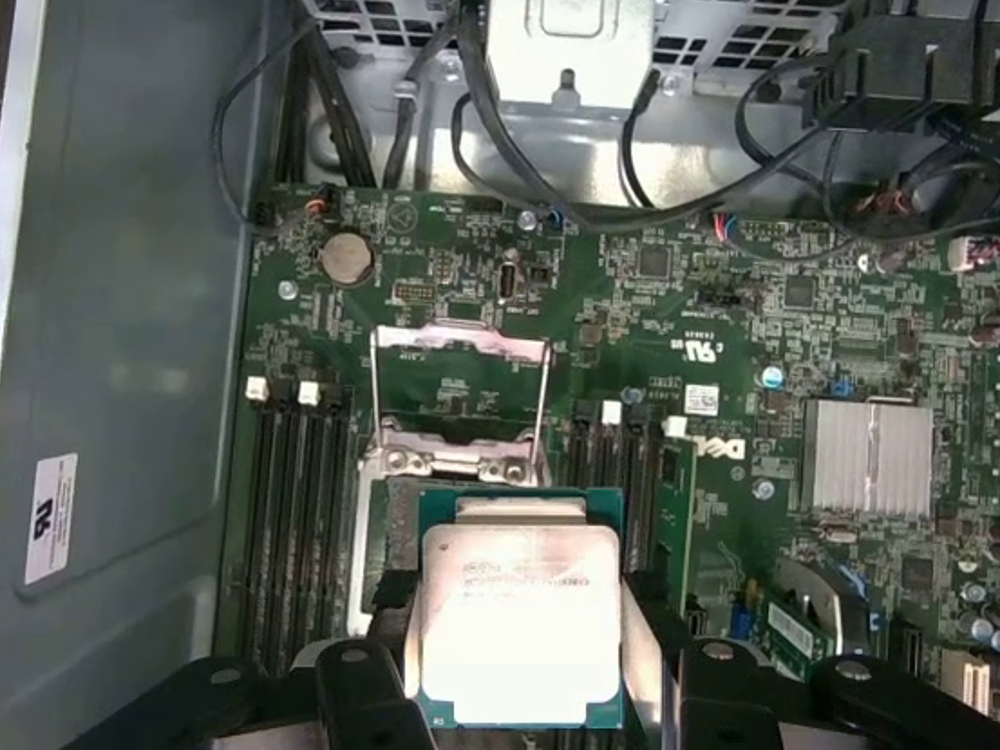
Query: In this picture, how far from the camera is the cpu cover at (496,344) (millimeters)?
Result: 285 millimeters
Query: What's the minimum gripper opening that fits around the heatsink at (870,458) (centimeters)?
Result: 4.7 centimeters
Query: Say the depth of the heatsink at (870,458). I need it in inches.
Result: 10.5 inches
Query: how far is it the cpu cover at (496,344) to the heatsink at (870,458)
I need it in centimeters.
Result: 14.8 centimeters
